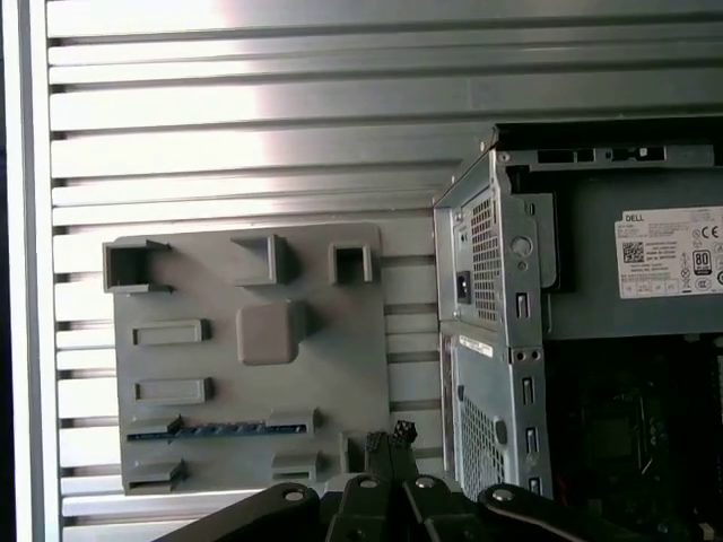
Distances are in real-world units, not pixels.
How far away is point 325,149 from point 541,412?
26.5 centimetres

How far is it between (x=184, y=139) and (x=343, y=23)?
167 millimetres

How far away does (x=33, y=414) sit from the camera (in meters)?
0.365

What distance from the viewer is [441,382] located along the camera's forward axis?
0.359 m

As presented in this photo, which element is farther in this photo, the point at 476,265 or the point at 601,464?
the point at 601,464

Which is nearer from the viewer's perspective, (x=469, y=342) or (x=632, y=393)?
(x=469, y=342)

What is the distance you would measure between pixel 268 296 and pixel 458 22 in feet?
0.925

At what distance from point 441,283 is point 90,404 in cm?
30.3

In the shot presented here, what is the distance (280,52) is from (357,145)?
0.337 ft

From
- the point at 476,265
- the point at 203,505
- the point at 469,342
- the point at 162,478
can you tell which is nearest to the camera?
the point at 469,342

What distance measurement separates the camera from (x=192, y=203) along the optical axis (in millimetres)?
371

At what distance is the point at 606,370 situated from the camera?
0.355 m

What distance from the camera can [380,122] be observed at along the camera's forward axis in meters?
0.375

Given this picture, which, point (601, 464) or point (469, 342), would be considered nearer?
point (469, 342)

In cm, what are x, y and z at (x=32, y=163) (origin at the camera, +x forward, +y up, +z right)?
(37.1, 9.6, -27.4)

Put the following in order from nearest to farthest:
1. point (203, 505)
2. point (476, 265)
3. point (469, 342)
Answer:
point (469, 342) < point (476, 265) < point (203, 505)

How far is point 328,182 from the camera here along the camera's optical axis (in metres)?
0.372

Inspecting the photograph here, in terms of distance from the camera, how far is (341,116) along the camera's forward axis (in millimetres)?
374

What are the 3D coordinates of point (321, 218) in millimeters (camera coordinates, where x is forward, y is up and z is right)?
(371, 48, -32)

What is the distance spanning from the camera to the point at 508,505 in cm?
9.9

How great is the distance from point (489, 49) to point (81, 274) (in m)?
0.393

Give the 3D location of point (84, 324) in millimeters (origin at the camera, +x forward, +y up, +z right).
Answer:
(369, -40, -229)

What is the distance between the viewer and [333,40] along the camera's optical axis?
0.376 m
